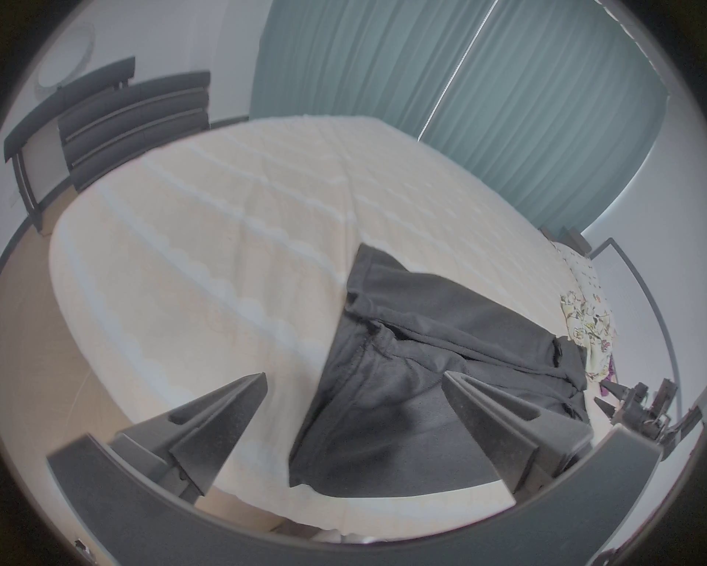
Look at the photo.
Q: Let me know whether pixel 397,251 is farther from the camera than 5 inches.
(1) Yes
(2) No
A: (1)
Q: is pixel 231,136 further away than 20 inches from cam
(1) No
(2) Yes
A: (1)
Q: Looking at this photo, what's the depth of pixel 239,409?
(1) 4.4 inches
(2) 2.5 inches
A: (2)
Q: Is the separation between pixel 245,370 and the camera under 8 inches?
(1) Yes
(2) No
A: (1)
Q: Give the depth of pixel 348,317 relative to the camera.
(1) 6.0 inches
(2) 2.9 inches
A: (1)
